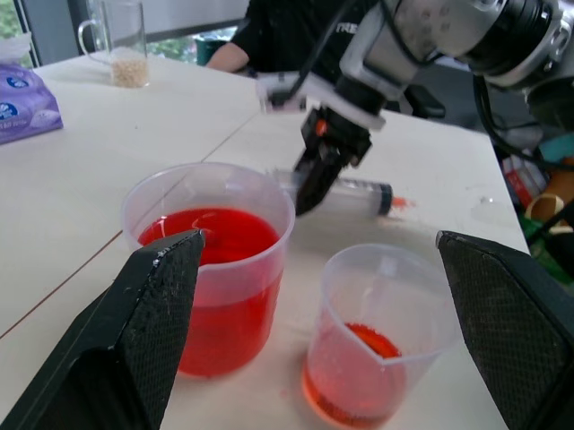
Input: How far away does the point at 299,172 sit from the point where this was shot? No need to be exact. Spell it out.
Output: Thirteen inches.
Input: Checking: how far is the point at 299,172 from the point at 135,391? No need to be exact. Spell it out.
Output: Twelve inches.
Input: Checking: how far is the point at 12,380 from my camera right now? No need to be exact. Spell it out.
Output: Eight inches.
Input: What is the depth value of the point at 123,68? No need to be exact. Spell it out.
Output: Twenty-two inches.
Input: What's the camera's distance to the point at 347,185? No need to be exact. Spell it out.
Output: Fourteen inches.
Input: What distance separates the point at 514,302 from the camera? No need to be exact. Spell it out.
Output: Three inches.
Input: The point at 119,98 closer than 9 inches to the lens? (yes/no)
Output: No.
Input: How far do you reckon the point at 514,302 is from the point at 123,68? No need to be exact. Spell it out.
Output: Twenty-five inches.
